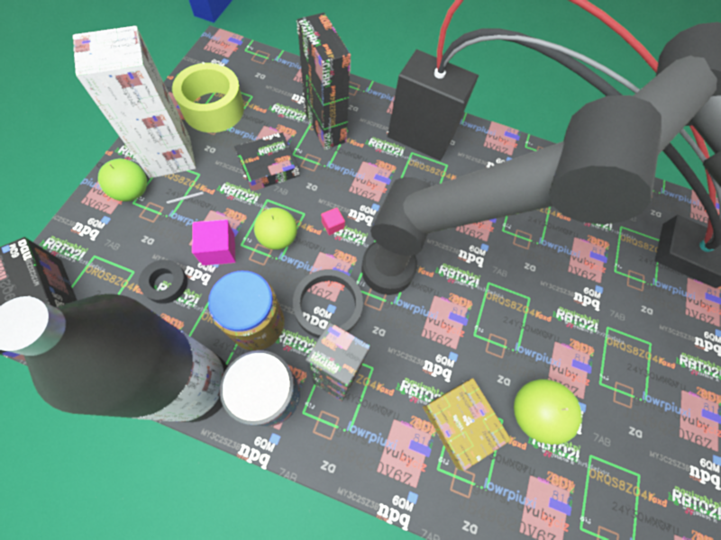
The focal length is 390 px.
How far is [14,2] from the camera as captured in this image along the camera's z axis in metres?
1.651

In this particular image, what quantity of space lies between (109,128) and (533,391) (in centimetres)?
162.5

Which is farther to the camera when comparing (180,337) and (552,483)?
(552,483)

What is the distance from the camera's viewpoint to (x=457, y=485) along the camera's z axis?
0.480 metres

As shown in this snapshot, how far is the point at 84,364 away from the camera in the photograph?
9.77 inches

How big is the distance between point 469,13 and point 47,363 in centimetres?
212.6

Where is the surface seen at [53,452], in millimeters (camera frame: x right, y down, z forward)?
(-806, 479, 1035)

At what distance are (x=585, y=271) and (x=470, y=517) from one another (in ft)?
1.271

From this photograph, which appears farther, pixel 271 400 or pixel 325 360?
pixel 271 400

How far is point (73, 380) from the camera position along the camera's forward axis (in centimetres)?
25.0

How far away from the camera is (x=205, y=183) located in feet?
2.029

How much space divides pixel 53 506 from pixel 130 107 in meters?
1.056

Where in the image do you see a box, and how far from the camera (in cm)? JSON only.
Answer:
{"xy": [133, 98], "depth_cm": 48.4}

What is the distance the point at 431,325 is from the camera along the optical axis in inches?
21.84

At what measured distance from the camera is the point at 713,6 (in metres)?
1.967

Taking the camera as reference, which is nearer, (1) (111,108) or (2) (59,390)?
(2) (59,390)

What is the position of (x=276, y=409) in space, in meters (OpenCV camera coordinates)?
(-0.085, 0.140, 0.396)

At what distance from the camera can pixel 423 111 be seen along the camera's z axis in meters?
0.592
